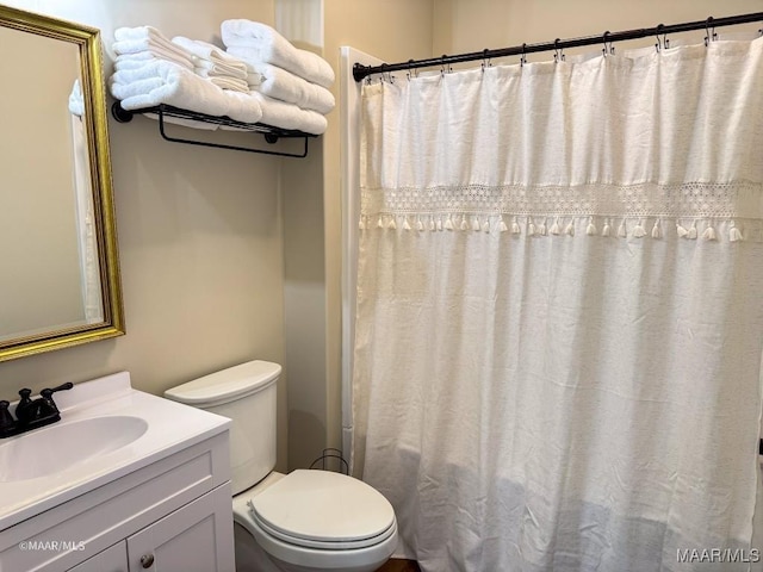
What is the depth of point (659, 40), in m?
1.471
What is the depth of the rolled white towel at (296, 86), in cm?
158.9
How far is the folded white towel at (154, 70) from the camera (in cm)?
134.4
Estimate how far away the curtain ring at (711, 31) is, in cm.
141.6
